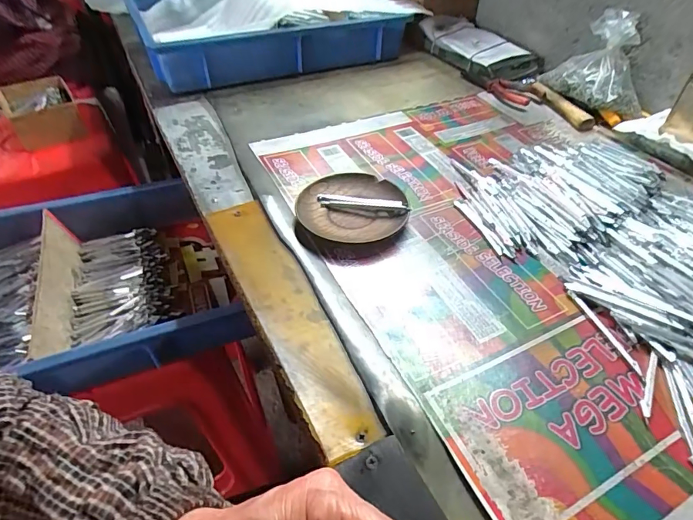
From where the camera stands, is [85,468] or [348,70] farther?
[348,70]

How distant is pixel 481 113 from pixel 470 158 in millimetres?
120

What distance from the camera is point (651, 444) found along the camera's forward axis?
29.0cm

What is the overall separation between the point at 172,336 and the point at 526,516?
1.259ft

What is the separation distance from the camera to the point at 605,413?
30.6cm

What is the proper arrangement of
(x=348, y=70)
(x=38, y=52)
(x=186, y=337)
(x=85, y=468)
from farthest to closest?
1. (x=38, y=52)
2. (x=348, y=70)
3. (x=186, y=337)
4. (x=85, y=468)

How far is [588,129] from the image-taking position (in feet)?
1.943

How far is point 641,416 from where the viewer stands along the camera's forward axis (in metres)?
0.304

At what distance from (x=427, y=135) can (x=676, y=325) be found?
14.34 inches

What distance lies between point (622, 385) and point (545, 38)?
62.0 cm

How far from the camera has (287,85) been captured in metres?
0.680

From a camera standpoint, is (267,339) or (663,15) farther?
(663,15)

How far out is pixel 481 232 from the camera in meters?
0.443

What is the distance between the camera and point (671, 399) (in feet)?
1.018

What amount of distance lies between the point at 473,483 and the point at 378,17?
68.2 centimetres

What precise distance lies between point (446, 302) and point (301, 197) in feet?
0.631

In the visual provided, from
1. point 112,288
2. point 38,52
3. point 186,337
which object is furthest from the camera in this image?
point 38,52

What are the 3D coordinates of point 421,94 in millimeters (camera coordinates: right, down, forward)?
(115, -252, 659)

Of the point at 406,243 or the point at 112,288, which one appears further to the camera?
the point at 112,288

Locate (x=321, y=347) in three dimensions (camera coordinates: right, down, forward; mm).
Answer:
(-19, 69, 344)

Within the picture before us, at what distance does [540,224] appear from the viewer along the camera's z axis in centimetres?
44.3

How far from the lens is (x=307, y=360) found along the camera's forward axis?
1.104 ft

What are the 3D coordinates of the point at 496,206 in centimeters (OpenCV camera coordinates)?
(16.2, -5.8, 46.2)
